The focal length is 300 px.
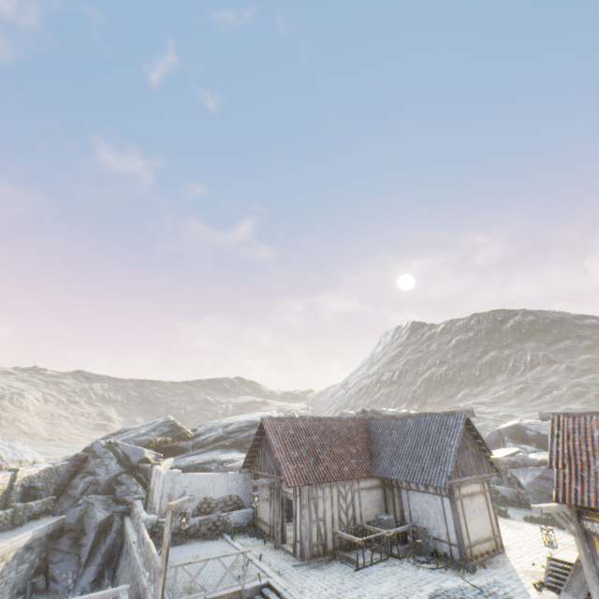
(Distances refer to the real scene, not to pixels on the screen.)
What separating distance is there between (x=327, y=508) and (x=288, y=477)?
250cm

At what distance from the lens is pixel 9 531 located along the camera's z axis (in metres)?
18.0

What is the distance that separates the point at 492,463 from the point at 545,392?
2540 inches

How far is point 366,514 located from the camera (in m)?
15.4

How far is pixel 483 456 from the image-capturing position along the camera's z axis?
15414mm

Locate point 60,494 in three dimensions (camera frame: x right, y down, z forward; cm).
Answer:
(-1846, 1507, 2312)

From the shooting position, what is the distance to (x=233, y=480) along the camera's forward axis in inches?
724

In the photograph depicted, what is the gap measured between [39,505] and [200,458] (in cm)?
1122

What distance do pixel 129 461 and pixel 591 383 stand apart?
8169 centimetres

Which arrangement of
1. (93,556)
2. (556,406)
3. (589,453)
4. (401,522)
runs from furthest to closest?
(556,406) > (93,556) > (401,522) > (589,453)

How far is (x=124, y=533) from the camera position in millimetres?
19859

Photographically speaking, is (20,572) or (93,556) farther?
(93,556)

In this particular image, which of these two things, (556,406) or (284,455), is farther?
(556,406)

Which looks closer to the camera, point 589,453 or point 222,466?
point 589,453

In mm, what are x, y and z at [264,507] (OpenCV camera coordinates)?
(-1970, 11690, 16812)

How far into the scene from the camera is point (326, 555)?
44.5 feet

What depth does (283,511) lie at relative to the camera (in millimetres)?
15297

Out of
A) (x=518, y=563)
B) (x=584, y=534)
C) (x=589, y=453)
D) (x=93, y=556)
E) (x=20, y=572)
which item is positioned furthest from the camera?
(x=93, y=556)

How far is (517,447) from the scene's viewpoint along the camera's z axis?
2766cm

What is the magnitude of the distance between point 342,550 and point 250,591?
449 cm

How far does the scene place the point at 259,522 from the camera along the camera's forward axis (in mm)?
16922

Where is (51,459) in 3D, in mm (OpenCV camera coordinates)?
(-63367, 40694, 76375)

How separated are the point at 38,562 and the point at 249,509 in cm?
1309
